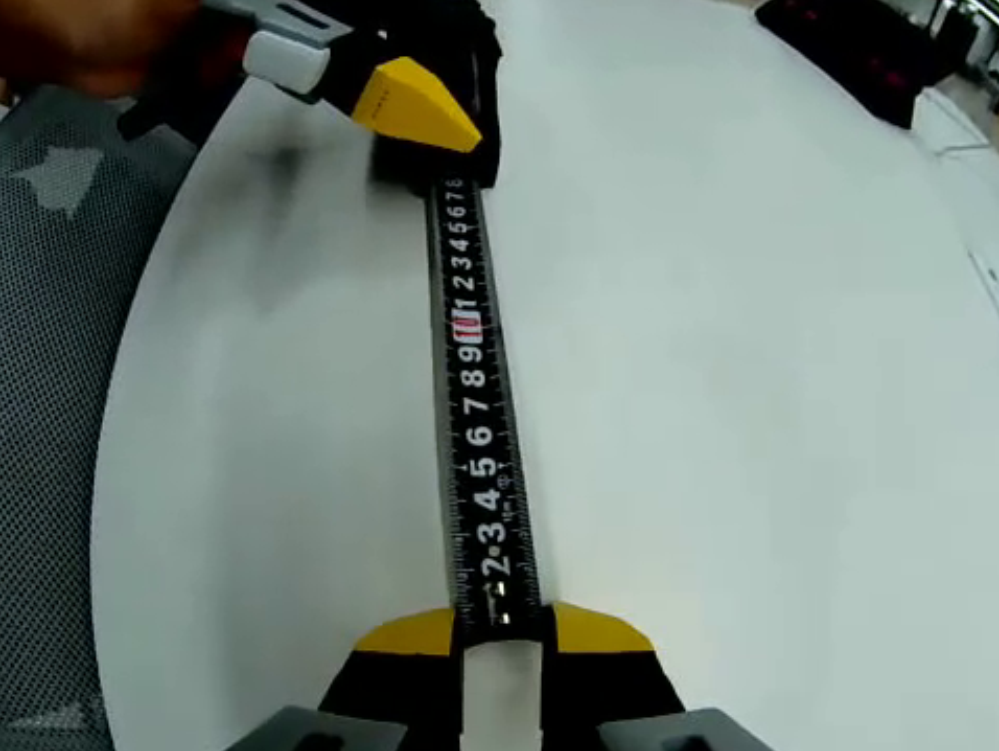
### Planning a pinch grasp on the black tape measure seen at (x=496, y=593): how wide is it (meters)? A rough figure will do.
0.02 meters

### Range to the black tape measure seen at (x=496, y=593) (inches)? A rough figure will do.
4 inches

